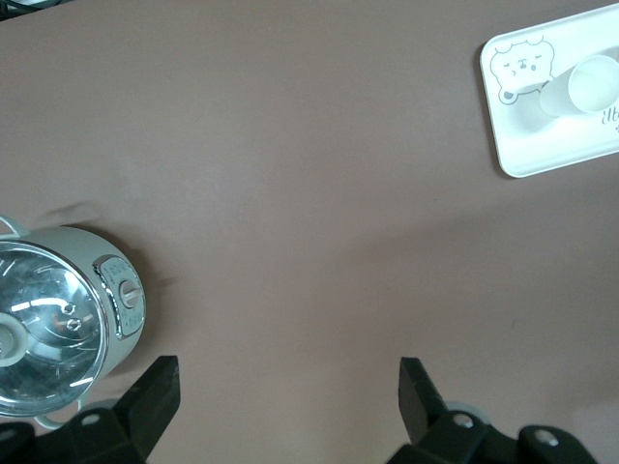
Camera-to-cup at x=589, y=87 range?
=> 0.53 m.
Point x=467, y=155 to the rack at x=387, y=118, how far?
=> No rack visible.
What distance is there between point x=554, y=442 and the tray at x=542, y=145?
=> 0.62 m.
